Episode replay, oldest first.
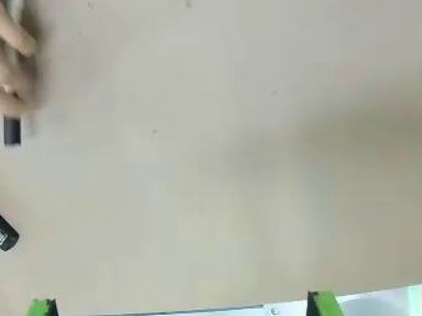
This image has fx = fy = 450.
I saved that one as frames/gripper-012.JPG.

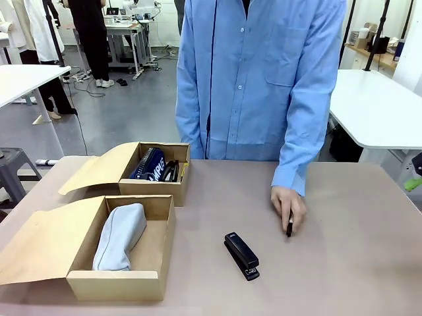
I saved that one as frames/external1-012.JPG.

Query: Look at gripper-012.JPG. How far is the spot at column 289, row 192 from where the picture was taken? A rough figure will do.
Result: Around 35 centimeters
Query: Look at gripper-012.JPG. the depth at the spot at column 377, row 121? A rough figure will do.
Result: Around 31 centimeters
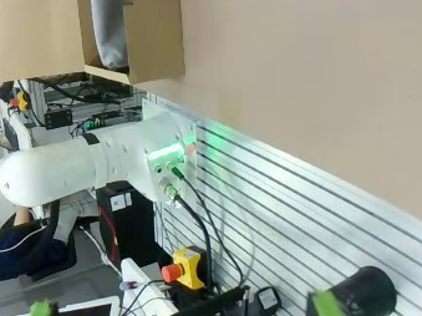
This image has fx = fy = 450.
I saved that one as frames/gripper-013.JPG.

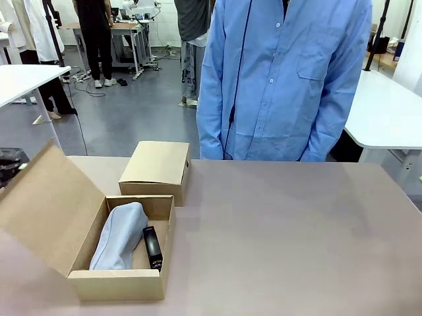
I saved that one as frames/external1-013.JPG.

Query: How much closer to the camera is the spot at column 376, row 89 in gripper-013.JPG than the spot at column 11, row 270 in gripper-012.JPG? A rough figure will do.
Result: 11 centimeters
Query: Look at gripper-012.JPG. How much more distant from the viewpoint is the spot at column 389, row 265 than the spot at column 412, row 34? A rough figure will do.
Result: Around 6 centimeters
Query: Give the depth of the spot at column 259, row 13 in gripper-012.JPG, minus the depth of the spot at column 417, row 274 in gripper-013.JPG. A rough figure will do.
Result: -22 centimeters
